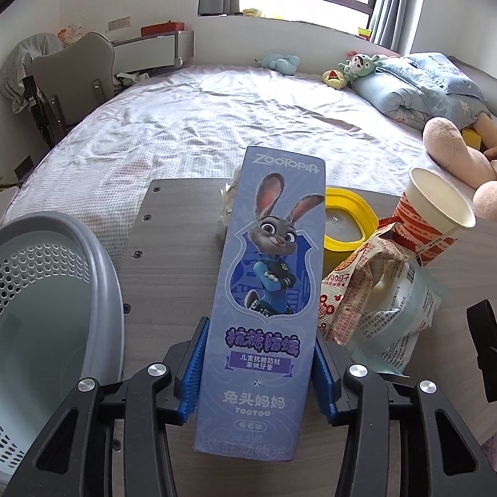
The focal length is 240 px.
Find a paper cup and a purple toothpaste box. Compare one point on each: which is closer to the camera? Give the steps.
Paper cup: pixel (431, 210), depth ≈ 13.7 cm
Purple toothpaste box: pixel (263, 324), depth ≈ 9.3 cm
Comparison: 9.3 < 13.7
Answer: purple toothpaste box
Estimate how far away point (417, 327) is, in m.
0.140
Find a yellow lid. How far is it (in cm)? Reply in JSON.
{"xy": [344, 199], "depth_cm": 22.9}
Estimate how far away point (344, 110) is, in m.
0.771
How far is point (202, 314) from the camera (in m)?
0.160
